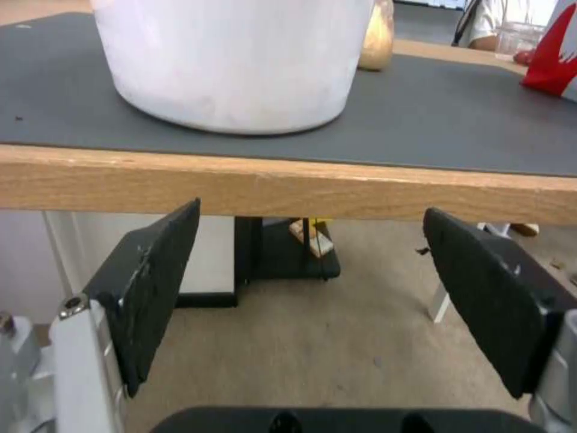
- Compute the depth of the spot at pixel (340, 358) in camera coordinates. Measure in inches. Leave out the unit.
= 40.2
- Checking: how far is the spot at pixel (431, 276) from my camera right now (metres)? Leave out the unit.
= 1.390
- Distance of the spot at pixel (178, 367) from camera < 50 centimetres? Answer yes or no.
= No.
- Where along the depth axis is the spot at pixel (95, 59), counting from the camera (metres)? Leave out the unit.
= 0.290
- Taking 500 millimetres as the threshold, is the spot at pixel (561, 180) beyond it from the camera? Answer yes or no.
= No.
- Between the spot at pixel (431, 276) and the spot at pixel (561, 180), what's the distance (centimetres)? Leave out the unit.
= 129.5
